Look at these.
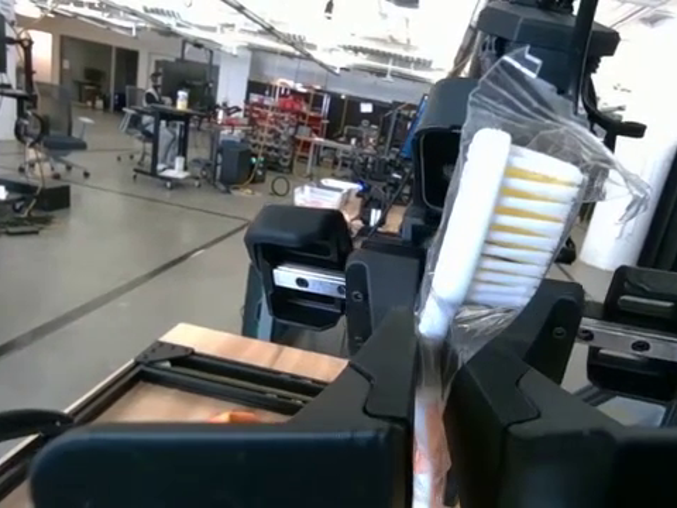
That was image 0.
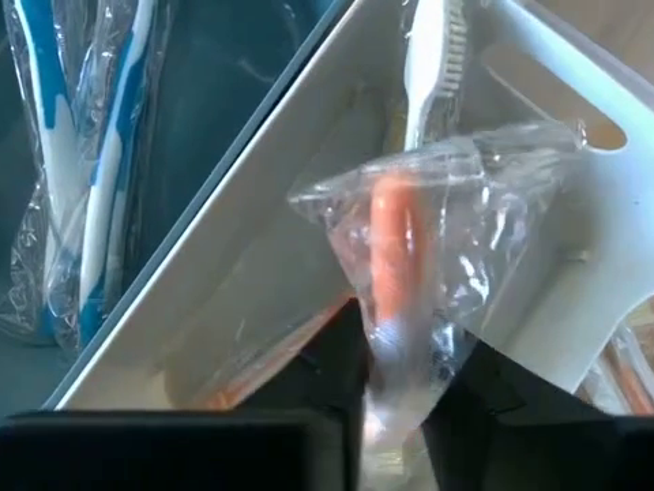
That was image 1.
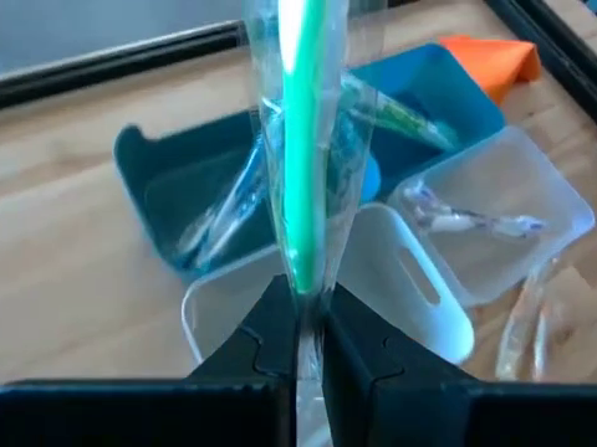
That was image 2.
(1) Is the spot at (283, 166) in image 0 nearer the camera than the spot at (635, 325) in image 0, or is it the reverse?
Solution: the spot at (635, 325) in image 0
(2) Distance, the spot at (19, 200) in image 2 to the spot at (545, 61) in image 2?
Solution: 0.70 m
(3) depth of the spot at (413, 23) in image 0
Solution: 4.88 m
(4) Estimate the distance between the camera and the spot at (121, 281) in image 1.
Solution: 0.18 m
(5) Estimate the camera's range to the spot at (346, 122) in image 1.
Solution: 0.19 m
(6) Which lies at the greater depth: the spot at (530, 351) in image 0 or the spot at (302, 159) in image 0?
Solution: the spot at (302, 159) in image 0
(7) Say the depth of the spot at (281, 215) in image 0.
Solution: 0.21 m
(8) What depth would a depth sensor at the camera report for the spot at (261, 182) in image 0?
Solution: 5.79 m
